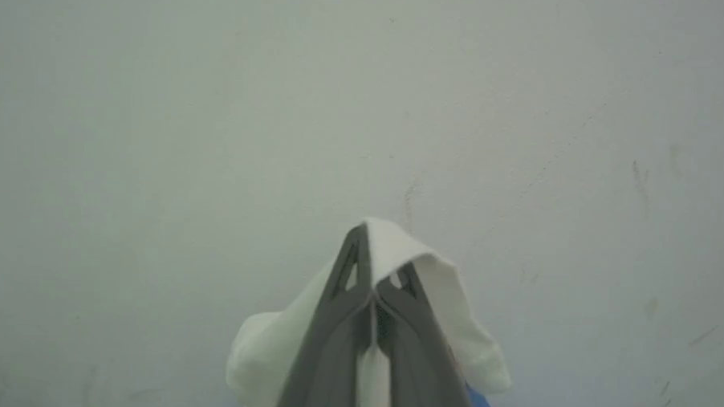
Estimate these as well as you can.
Operator: How much distance separates the camera from the spot at [17, 284]?
A) 0.594 metres
B) 0.266 metres
C) 0.888 metres
D) 0.397 metres
Robot: B) 0.266 metres
Operator: Along the viewing direction, how far away is the spot at [481, 243]?
A) 0.253 metres
B) 1.239 metres
C) 0.729 metres
D) 0.429 metres
Robot: A) 0.253 metres
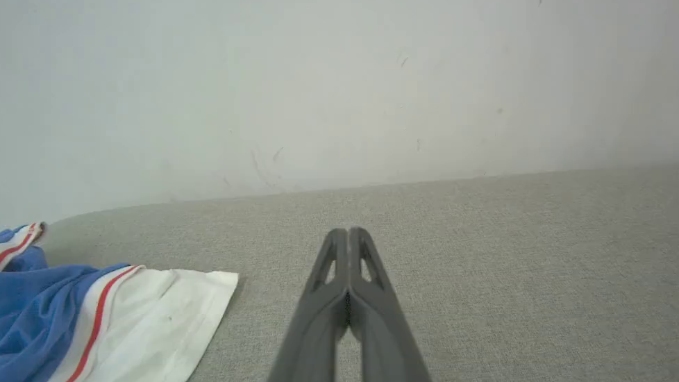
Operator: How much distance separates the camera from the spot at [372, 110]?
A) 0.524 metres
B) 0.269 metres
C) 0.138 metres
D) 1.020 metres
Robot: A) 0.524 metres
Operator: Along the viewing direction, how far away is the spot at [253, 362]?
A) 0.725 metres
B) 0.132 metres
C) 0.232 metres
D) 0.410 metres
Robot: C) 0.232 metres
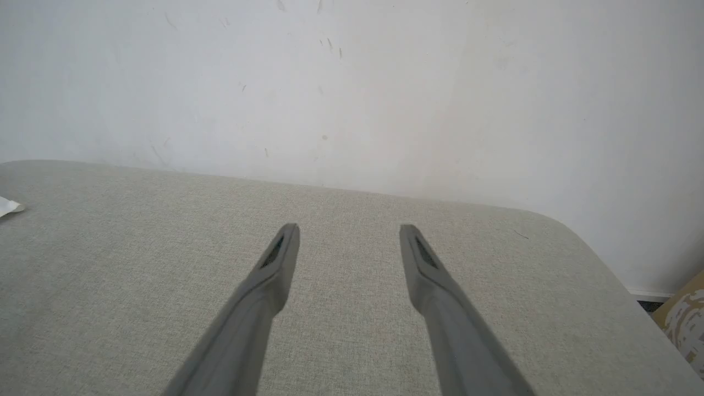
Operator: How much distance separates the camera from the spot at [67, 276]?
A) 0.257 metres
B) 0.140 metres
C) 0.076 metres
Robot: A) 0.257 metres
Operator: Along the viewing direction, how far away is the spot at [422, 127]?
A) 0.506 metres
B) 0.239 metres
Robot: A) 0.506 metres
